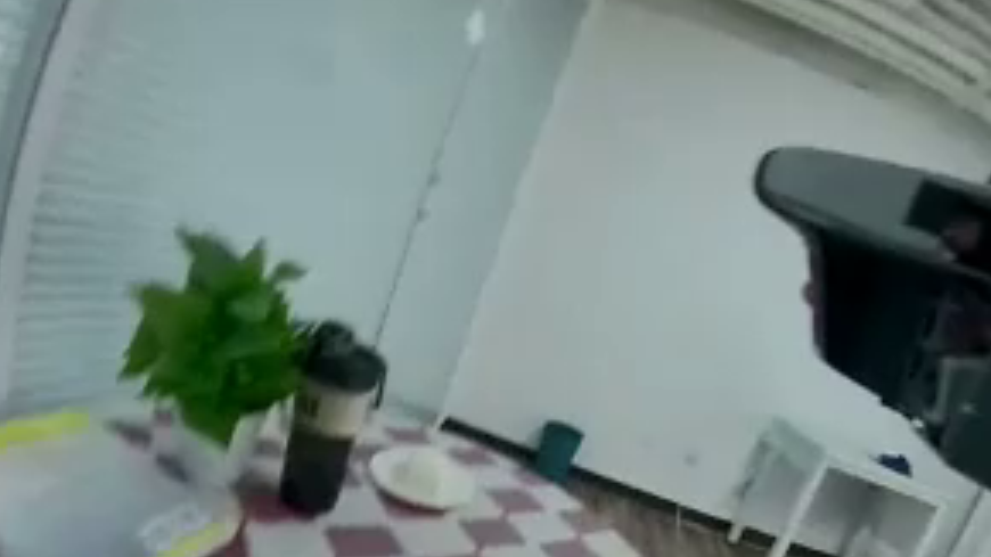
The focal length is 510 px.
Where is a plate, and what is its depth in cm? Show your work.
Location: (391, 476)
Endpoints: (374, 458), (470, 496)
Apparent size = √((470 − 374)² + (496 − 458)²) = 103 px
Actual size ≈ 15.4 cm
Distance = focal length × actual size / apparent size = 510 × 15.4 / 103 = 76.3 cm
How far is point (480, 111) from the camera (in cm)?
155.3
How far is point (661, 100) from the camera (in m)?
2.46
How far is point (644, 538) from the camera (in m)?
2.34
